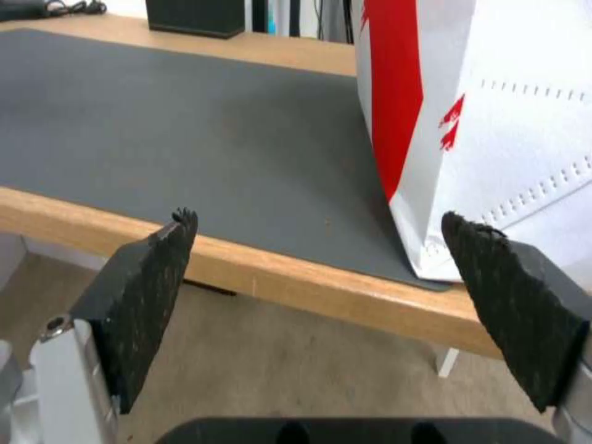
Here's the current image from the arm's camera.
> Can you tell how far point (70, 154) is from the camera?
12.2 inches.
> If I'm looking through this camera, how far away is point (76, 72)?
18.4 inches.
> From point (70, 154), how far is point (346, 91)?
15.0 inches.
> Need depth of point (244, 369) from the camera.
40.5 inches.
